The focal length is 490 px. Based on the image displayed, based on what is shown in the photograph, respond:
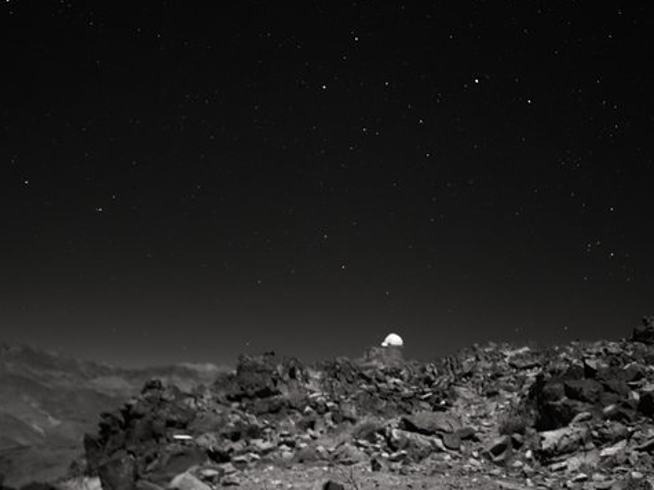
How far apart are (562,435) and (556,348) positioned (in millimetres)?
10673

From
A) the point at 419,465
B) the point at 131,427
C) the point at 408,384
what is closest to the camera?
the point at 419,465

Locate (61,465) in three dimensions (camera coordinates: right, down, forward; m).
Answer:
(-22.05, 18.65, 41.86)

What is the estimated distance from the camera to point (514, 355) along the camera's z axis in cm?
2066

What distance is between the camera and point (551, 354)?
1992 cm

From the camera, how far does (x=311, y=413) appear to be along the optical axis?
15.5m

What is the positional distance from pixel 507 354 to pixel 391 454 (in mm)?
11125

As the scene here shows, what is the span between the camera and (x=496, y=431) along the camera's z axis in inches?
524

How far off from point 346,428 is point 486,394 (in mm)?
5356

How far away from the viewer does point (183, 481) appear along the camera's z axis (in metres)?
10.3

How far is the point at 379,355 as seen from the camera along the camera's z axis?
2478 cm

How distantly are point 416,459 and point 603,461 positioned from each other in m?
4.28

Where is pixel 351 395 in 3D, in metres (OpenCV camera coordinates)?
(0.92, 5.45, 17.15)

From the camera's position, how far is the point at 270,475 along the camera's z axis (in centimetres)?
1132

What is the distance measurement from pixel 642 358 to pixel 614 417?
181 inches

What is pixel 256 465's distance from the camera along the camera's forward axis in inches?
475

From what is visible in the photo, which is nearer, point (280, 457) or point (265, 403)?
point (280, 457)

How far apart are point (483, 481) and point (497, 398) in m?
6.31

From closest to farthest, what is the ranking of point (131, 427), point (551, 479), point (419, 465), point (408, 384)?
point (551, 479) < point (419, 465) < point (131, 427) < point (408, 384)

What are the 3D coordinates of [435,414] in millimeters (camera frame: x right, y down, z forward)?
(3220, 5053, 13878)

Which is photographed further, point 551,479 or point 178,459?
point 178,459

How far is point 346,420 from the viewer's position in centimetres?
1504

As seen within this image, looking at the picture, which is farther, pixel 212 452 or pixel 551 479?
pixel 212 452
